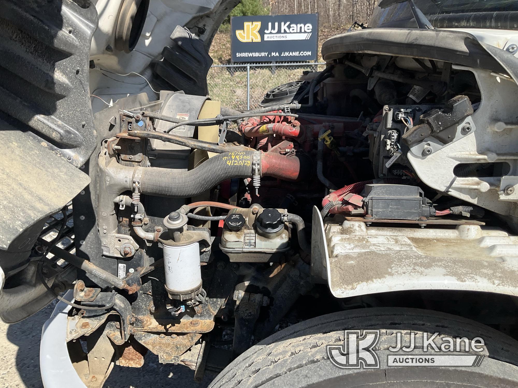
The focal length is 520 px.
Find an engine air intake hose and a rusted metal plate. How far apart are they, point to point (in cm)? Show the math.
Engine air intake hose: pixel (218, 172), depth ≈ 163.3 cm
Rusted metal plate: pixel (417, 222), depth ≈ 141.1 cm
Offset across the image ≈ 56.9 cm
Depth offset = 163.3 - 141.1 = 22.2 cm
Total distance = √(offset across the image² + depth offset²) = √(56.9² + 22.2²) = 61.1 cm
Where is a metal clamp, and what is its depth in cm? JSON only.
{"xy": [256, 171], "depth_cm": 164.2}
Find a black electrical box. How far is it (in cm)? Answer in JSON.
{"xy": [396, 202], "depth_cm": 141.3}
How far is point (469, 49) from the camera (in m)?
1.278
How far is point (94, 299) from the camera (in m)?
1.661
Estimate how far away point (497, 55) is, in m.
1.225
